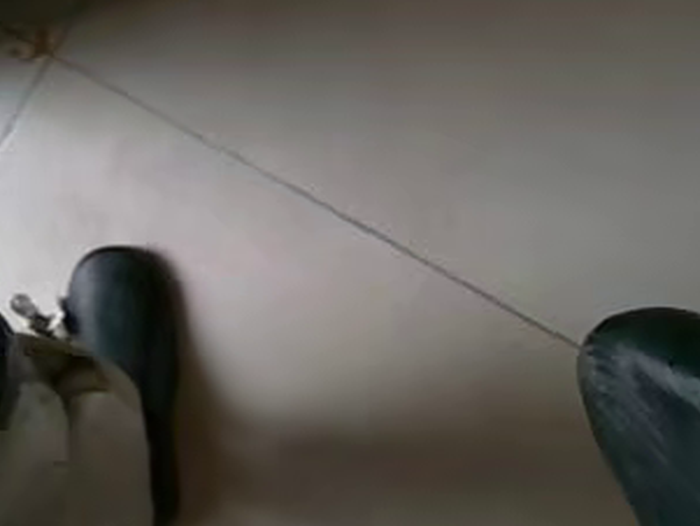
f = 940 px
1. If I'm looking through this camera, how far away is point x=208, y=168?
Close to 24.8 inches.
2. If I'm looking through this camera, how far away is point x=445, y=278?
Close to 25.4 inches.
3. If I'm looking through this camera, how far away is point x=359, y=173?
Close to 25.2 inches.
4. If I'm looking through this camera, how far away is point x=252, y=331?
Close to 25.0 inches.
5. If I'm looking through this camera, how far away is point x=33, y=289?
Close to 24.5 inches.
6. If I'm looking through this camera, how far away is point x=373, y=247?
Close to 25.2 inches.
